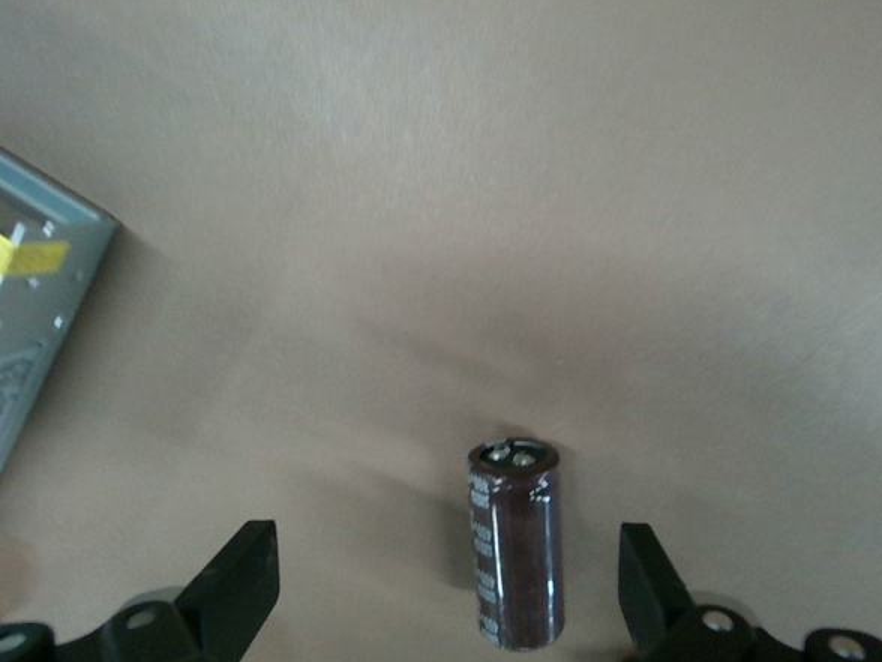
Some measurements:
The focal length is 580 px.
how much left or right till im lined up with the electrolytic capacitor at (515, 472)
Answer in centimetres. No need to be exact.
Right: 2 centimetres
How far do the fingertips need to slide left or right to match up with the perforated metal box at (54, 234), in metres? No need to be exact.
Left: 0.11 metres
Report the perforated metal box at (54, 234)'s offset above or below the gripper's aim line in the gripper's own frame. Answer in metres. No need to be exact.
Up: 0.09 metres
